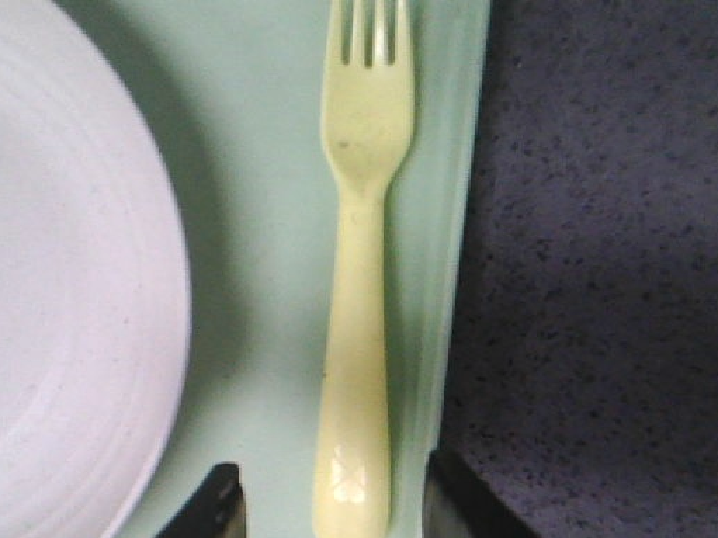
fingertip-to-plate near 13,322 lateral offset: Left by 9 cm
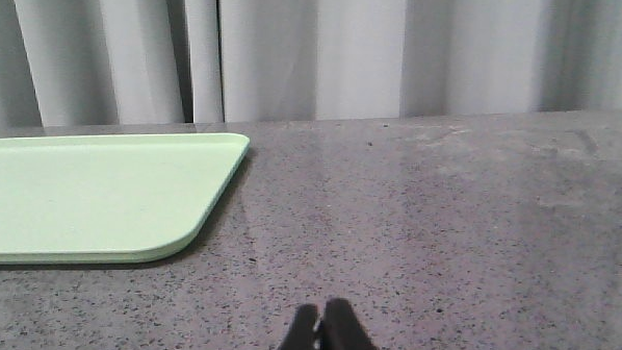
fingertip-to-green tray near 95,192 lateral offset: Left by 20 cm
